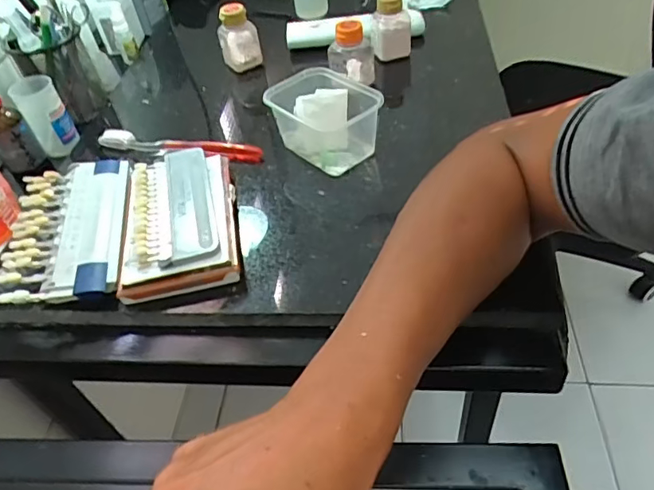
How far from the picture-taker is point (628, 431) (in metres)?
1.116

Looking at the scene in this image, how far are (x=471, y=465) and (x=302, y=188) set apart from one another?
27.3 centimetres

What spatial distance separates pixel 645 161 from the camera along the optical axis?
0.275 meters

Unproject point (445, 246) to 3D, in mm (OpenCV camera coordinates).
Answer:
(73, 1, 318)

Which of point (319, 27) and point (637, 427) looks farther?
point (637, 427)

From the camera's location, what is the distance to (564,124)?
0.332 meters

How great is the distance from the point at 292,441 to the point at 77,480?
242mm

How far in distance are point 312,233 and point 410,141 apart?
161 millimetres

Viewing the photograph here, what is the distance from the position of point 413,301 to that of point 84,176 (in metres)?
0.374

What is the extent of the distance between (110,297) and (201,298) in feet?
0.235

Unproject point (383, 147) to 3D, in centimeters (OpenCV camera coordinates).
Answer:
(5.7, -9.8, 51.9)

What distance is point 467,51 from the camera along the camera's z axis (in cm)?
69.4

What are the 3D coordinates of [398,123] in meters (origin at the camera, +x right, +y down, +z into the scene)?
(0.074, -0.126, 0.538)

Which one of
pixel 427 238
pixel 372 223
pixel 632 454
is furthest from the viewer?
pixel 632 454

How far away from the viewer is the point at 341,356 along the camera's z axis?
10.85 inches

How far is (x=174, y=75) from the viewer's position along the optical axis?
868 mm

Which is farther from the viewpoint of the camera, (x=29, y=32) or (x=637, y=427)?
(x=637, y=427)

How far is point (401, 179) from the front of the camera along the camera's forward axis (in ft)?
1.601

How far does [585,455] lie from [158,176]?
107.4 centimetres

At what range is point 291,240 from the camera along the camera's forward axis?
0.439m

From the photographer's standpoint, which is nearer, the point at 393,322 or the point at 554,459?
the point at 393,322

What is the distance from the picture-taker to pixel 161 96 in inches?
34.44

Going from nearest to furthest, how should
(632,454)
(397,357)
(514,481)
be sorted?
(397,357) < (514,481) < (632,454)
